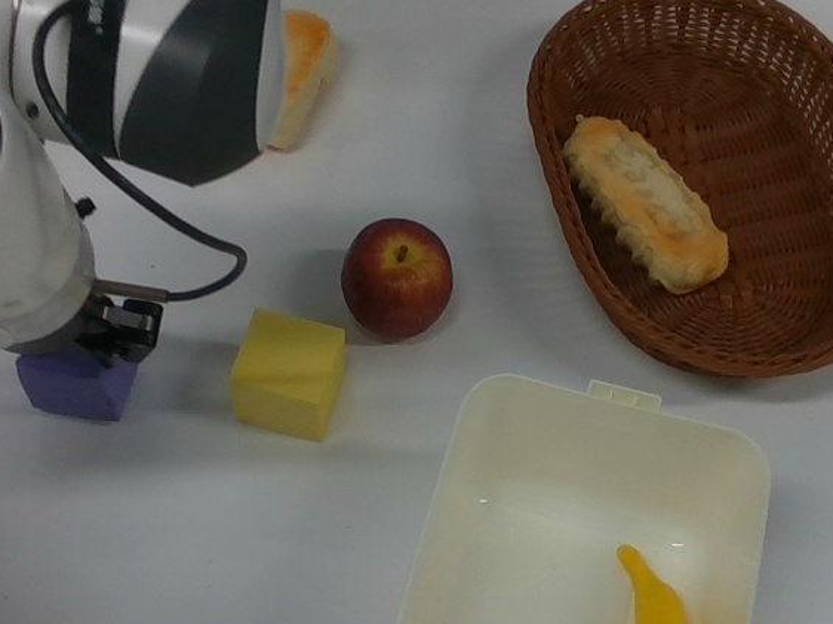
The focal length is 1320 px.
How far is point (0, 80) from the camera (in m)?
0.55
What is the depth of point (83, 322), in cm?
74.1
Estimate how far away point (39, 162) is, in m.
0.57
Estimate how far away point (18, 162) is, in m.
0.54
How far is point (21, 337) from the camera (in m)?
0.69
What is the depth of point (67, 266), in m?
0.65
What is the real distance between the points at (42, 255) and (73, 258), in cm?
5.0
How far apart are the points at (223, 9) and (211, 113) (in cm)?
4.4
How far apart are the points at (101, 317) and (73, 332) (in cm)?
3.1
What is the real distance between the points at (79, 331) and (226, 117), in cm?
20.3
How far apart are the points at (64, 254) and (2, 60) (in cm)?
10.5
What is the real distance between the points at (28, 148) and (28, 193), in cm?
1.8
